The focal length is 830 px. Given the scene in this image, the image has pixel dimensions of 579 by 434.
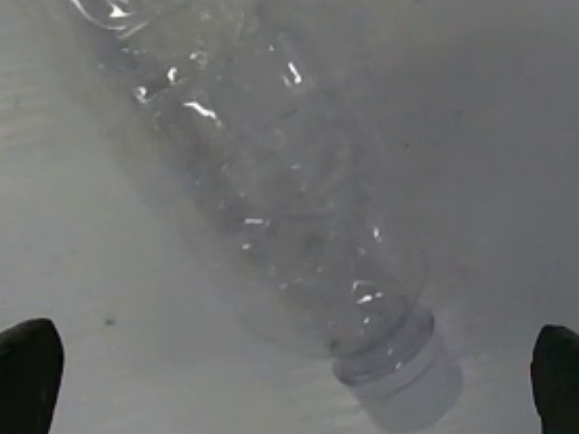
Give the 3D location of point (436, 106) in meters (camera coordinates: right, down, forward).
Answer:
(0.044, -0.033, 0.248)

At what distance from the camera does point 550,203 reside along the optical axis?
0.853 ft

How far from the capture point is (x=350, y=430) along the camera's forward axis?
268 mm

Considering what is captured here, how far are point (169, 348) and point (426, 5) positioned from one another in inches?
5.04

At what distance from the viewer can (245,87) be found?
23.1cm

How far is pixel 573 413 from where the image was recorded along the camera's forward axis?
122mm

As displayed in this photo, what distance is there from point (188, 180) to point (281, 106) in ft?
0.113

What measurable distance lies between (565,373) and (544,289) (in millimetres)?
144

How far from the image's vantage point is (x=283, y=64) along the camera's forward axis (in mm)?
231

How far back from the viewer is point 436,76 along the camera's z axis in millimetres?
246

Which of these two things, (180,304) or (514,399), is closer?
(180,304)

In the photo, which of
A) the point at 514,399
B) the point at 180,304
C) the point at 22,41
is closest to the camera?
the point at 22,41

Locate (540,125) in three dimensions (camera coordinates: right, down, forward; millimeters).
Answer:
(78, -28, 254)

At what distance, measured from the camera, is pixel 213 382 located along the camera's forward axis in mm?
258

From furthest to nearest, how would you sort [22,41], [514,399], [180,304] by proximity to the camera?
[514,399]
[180,304]
[22,41]

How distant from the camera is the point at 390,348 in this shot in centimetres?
26.3

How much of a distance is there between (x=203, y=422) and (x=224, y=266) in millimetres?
51

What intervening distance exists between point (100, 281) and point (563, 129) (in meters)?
0.149

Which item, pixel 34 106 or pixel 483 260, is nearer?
pixel 34 106

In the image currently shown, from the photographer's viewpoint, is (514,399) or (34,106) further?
(514,399)

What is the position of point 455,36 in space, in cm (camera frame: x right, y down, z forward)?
(4.9, -5.3, 24.4)

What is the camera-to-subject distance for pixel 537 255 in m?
0.263

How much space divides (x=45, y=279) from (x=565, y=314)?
16.5 cm
